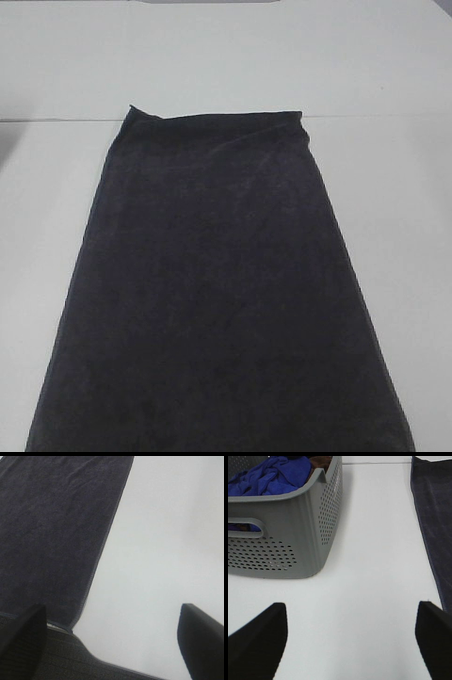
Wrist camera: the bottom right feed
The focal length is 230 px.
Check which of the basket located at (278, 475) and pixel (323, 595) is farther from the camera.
The basket located at (278, 475)
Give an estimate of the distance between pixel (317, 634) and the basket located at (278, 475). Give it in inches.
14.4 inches
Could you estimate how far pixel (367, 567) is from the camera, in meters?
0.444 meters
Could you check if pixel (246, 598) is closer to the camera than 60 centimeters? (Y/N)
Y
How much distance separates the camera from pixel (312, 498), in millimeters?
311 millimeters
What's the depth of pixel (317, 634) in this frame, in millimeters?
371 millimeters
